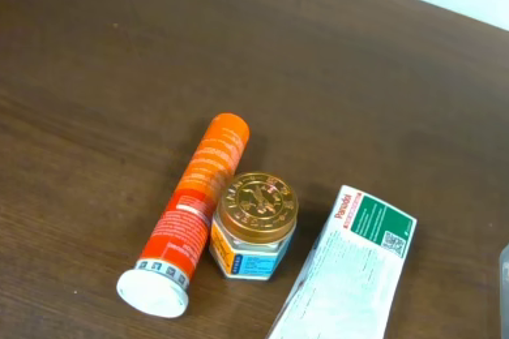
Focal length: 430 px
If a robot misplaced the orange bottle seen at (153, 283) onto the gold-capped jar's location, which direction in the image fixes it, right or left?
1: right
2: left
2
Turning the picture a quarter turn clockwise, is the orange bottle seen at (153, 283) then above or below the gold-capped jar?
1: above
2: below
1
